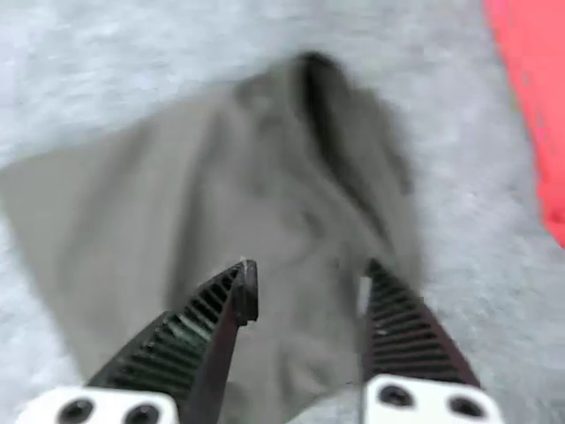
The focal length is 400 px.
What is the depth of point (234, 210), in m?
0.20
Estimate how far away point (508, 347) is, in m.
0.22
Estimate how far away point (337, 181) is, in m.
0.21
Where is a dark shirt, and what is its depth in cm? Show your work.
Pixel: (266, 203)
Edge pixels: (59, 327), (411, 191)
Size in the image = sqrt((411 - 59)**2 + (327 - 191)**2) = 377 px
Real size ~ 19.4 cm
Depth = focal length * real size / size in the image = 400 * 19.4 / 377 = 20.6 cm
